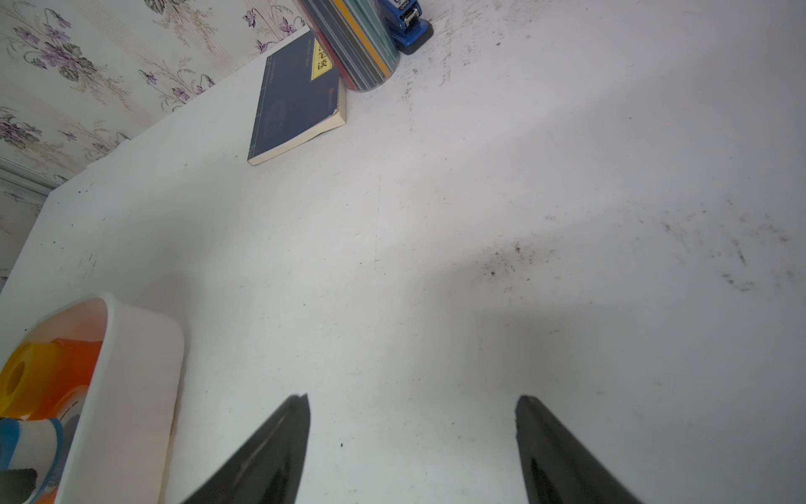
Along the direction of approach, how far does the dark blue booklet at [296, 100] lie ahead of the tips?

Around 0.31 m

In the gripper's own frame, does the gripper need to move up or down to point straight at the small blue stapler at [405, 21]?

Up

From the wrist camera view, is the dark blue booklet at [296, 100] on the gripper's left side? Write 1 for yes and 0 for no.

1

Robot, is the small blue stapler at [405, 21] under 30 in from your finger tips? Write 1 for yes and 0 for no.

1

